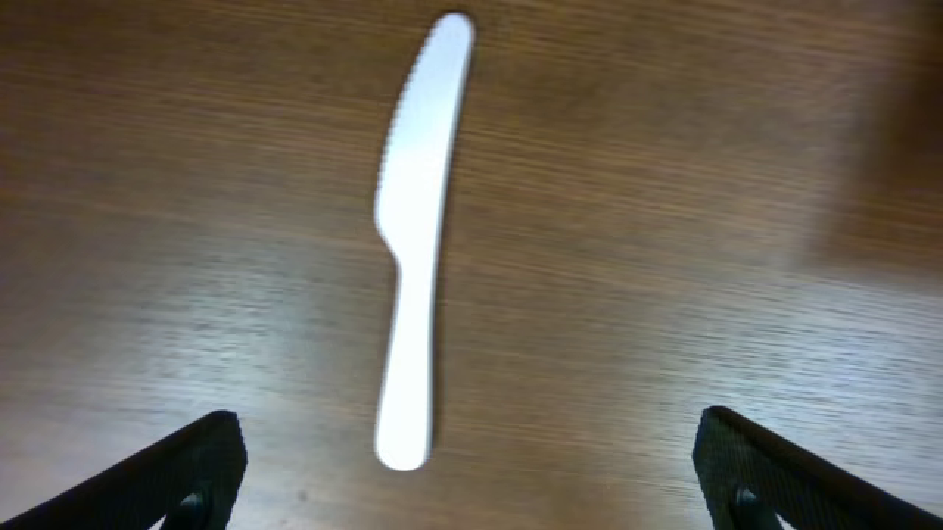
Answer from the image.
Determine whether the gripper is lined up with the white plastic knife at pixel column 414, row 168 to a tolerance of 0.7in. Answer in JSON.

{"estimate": false}

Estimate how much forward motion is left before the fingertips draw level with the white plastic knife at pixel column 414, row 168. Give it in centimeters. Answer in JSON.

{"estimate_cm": 8.8}

